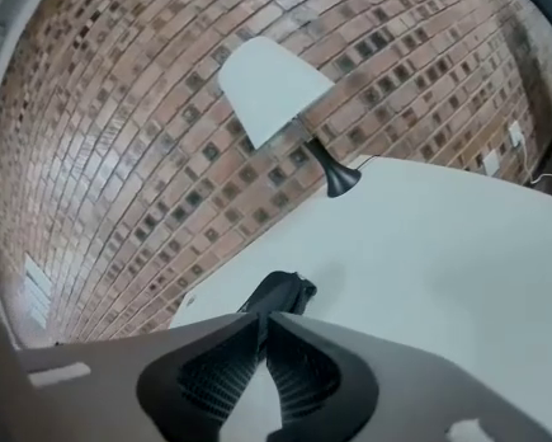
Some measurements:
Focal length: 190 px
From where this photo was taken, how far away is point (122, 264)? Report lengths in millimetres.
662 millimetres
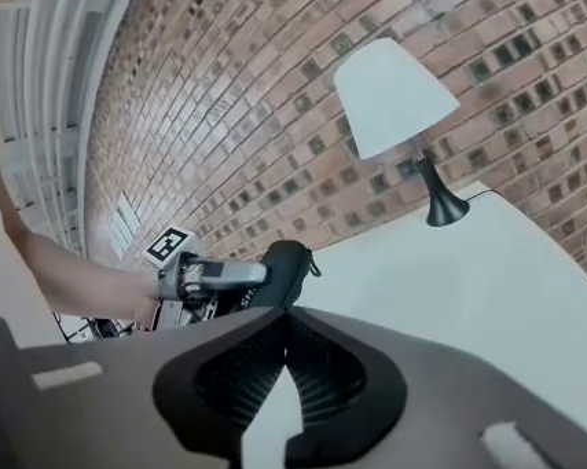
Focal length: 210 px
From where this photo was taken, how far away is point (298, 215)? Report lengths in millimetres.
676 millimetres
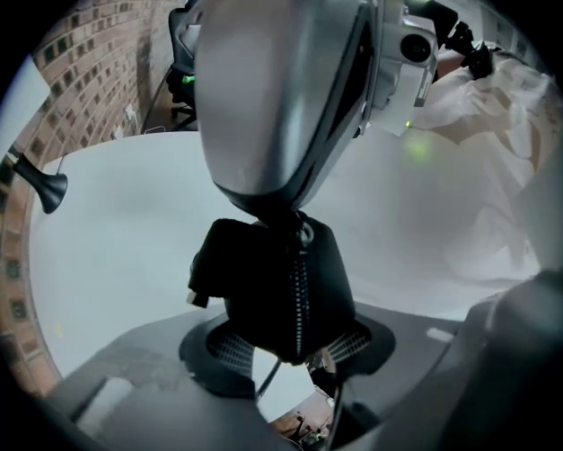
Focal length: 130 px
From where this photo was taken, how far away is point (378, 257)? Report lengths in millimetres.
303 millimetres
